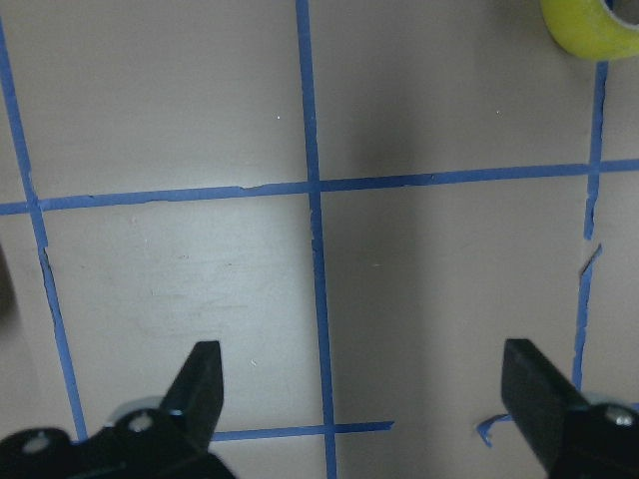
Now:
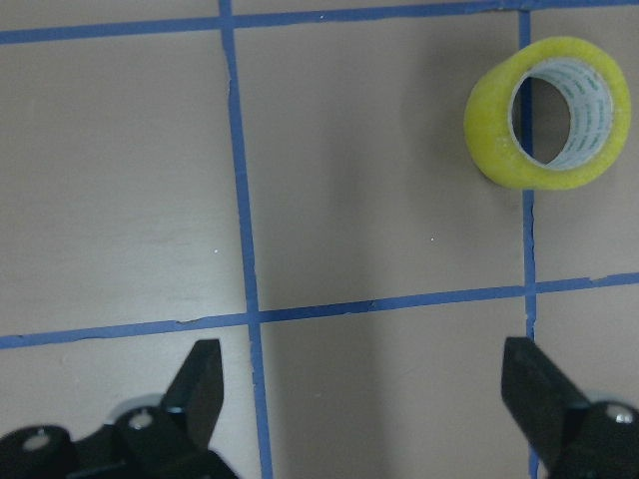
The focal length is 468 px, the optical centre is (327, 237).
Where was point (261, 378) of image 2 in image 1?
[319, 246]
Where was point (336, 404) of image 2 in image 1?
[391, 275]
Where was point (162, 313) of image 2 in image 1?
[225, 179]
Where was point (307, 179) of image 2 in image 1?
[372, 43]
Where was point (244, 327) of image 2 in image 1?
[304, 196]
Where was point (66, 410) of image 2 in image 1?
[136, 269]
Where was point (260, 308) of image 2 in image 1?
[320, 178]
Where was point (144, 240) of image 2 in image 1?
[208, 104]
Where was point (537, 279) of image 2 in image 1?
[603, 158]
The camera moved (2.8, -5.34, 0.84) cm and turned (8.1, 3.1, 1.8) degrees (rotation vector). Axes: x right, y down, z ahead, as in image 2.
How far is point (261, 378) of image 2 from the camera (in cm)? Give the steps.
Same point in image 1: (319, 246)
Lens distortion: small
Corrected for the turn = (319, 246) rotated by (-8.1, -3.1, -1.8) degrees = (295, 314)
Parallax in y = 314 − 378 = -64 px
Pixels from centre = 314 − 237 = 77 px
Depth = (focal length × move down − pixels from centre × move ahead) / parallax = (468 × (-5.34) − 77 × 0.84) / (-64) = (-2499.12 − 64.68) / (-64) = -2563.8 / (-64) = 40.1 cm
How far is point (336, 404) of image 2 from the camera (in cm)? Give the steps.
Same point in image 1: (391, 275)
Lens distortion: small
Corrected for the turn = (391, 275) rotated by (-8.1, -3.1, -1.8) degrees = (369, 341)
Parallax in y = 341 − 404 = -63 px
Pixels from centre = 341 − 237 = 104 px
Depth = (focal length × move down − pixels from centre × move ahead) / parallax = (468 × (-5.34) − 104 × 0.84) / (-63) = (-2499.12 − 87.36) / (-63) = -2586.48 / (-63) = 41.1 cm
